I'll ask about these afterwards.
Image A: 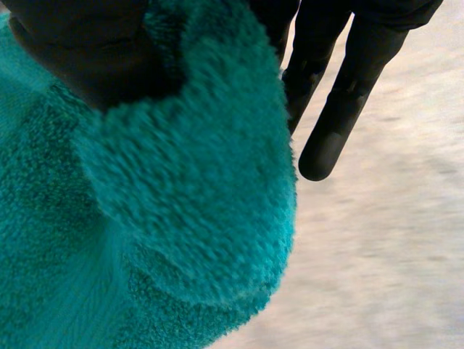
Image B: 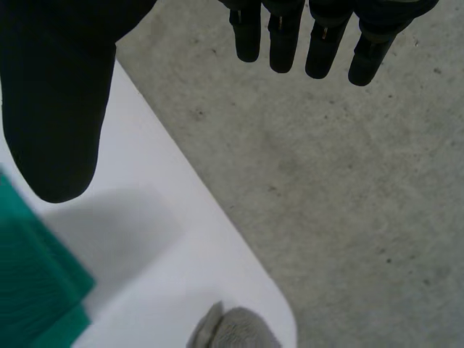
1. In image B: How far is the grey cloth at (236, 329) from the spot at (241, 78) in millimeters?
Around 416mm, point to point.
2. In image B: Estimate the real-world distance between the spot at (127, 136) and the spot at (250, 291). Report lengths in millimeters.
It's about 310mm.
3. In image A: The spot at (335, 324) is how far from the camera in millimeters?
The spot at (335, 324) sits about 433mm away.
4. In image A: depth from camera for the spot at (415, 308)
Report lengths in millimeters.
I'd say 417mm.
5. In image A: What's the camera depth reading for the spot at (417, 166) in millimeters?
The depth is 485mm.
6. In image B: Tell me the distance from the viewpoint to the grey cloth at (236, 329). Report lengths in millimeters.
Roughly 271mm from the viewpoint.
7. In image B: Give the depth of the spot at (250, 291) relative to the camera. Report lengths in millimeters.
458mm or so.
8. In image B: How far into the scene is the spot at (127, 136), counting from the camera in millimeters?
I'd say 424mm.
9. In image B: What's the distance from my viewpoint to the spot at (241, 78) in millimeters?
Estimated at 531mm.
